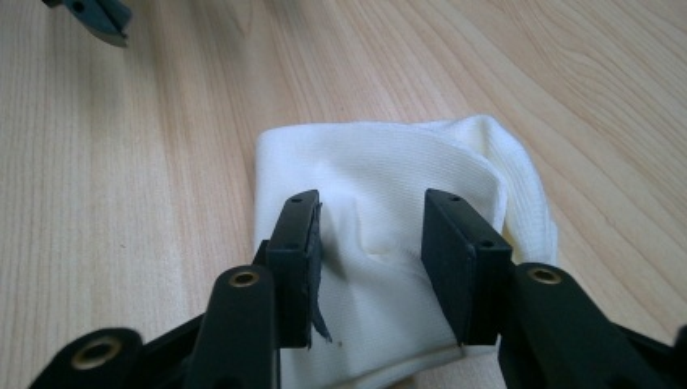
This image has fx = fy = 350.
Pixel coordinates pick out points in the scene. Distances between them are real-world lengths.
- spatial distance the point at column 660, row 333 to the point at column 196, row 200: 0.162 metres.
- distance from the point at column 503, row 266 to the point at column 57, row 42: 0.196 metres.
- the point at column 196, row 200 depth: 0.124 metres.
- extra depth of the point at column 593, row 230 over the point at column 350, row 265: 0.036 metres.
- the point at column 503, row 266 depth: 0.067 metres.
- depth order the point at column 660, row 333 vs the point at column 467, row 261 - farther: The point at column 660, row 333.
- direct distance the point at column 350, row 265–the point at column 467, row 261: 0.035 metres.
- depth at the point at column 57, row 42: 0.154 metres.
